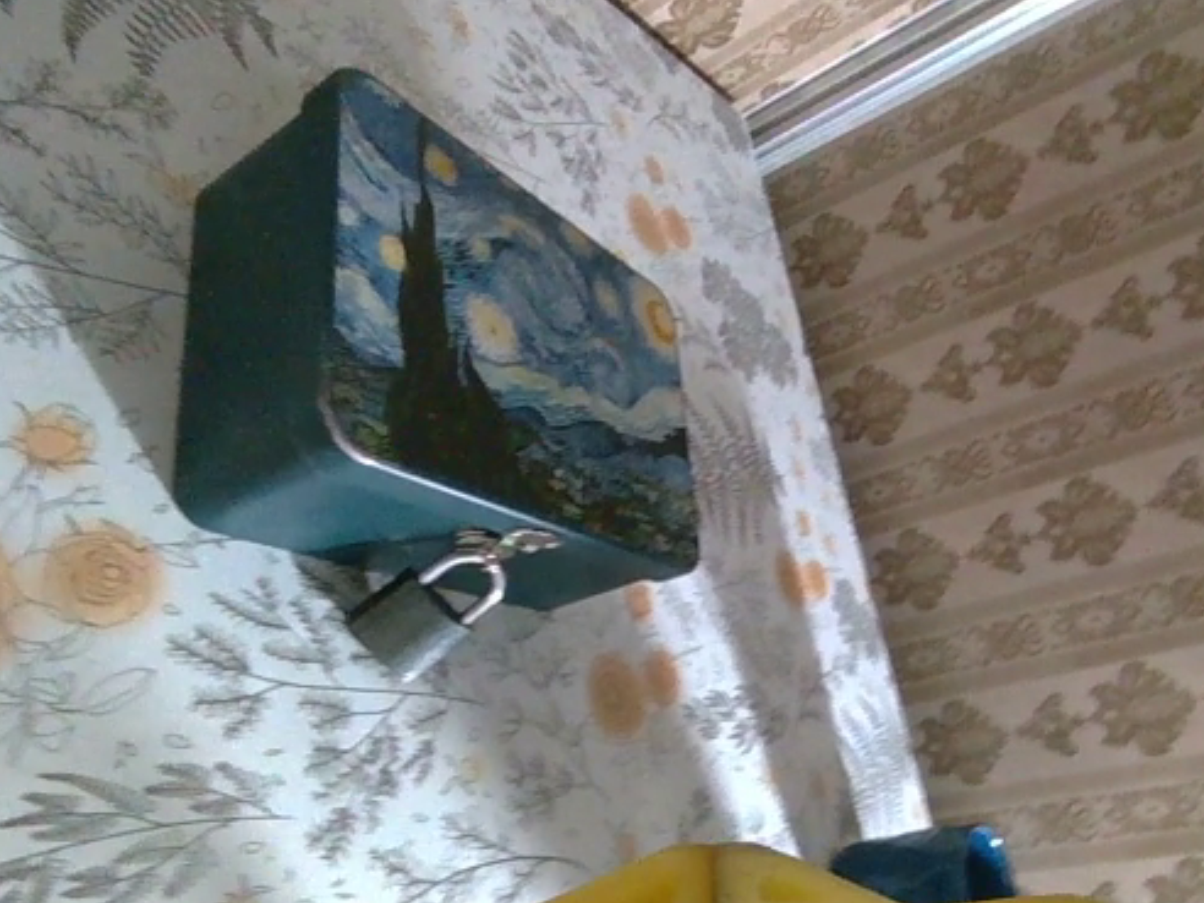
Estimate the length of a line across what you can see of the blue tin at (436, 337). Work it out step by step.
Real size ~ 18.2 cm
Opposite edges: (192, 279), (682, 396)
Apparent size = sqrt((682 - 192)**2 + (396 - 279)**2) = 504 px
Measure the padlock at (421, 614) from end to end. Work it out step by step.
Real size ~ 5.2 cm
Opposite edges: (373, 654), (495, 556)
Apparent size = sqrt((495 - 373)**2 + (654 - 556)**2) = 156 px
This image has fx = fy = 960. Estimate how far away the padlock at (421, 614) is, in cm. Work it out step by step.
Distance = focal length * real size / apparent size = 960 * 5.2 / 156 = 32.0 cm
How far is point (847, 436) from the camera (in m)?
0.804
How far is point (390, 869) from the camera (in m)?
0.305
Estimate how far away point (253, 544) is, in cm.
29.5
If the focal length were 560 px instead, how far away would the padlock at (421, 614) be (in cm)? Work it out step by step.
Distance = focal length * real size / apparent size = 560 * 5.2 / 156 = 18.7 cm
